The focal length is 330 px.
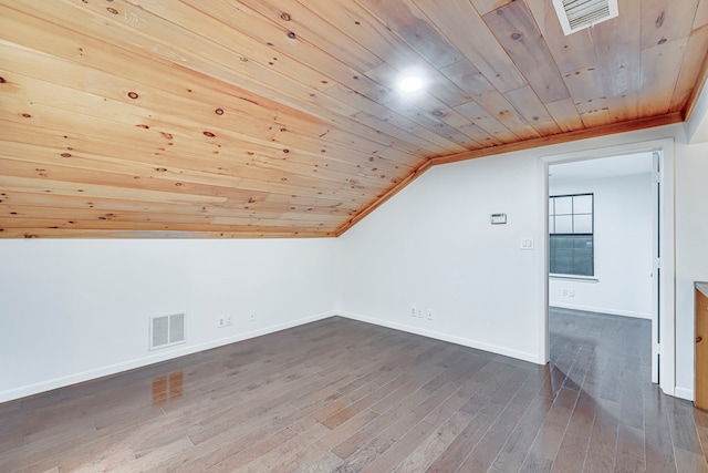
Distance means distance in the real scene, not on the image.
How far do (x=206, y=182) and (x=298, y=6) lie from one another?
5.69 ft

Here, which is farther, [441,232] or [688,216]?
[441,232]

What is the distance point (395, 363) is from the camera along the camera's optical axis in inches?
126

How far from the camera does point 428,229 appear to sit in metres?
3.97

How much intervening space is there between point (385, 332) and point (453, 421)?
1.97 m

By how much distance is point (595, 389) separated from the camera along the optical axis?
8.73ft

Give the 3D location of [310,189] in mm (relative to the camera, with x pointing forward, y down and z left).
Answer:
(3420, -484, 455)

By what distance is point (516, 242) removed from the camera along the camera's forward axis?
329cm

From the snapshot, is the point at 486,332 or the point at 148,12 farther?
the point at 486,332

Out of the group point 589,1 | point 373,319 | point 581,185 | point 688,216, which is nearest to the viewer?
point 589,1

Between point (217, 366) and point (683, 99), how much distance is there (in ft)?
13.9

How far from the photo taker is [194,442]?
1.99 m

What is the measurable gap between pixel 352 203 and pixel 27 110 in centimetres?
303

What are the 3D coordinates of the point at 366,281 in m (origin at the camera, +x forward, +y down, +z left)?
(4.69, 0.65, -0.18)

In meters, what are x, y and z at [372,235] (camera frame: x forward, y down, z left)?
(4.60, -0.02, -0.26)

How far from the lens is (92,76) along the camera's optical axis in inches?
62.4

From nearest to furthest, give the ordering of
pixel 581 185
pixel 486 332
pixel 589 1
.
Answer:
pixel 589 1 → pixel 486 332 → pixel 581 185

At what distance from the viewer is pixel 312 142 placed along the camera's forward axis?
266 cm

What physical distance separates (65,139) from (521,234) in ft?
11.9

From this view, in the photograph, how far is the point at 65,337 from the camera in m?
2.72

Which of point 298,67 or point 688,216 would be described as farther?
point 688,216

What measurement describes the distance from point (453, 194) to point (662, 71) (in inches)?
81.0

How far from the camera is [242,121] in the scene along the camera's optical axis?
7.22ft
